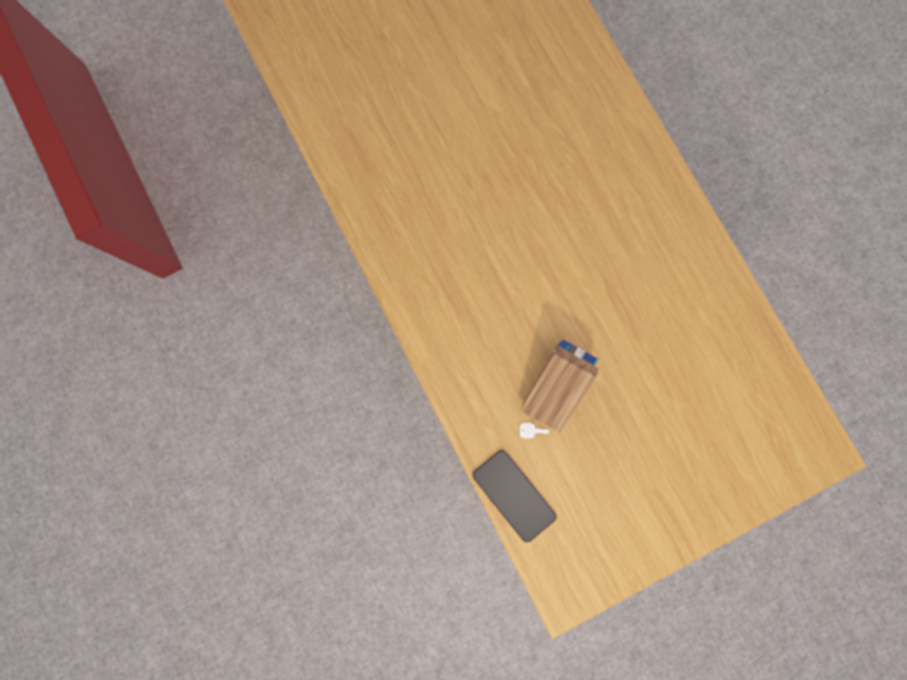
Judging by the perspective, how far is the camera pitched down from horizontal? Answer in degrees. 83
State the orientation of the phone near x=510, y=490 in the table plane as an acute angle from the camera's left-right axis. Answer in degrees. 51
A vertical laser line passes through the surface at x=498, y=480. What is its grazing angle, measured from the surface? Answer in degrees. 90
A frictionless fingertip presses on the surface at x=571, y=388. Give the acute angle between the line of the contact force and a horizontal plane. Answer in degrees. 54
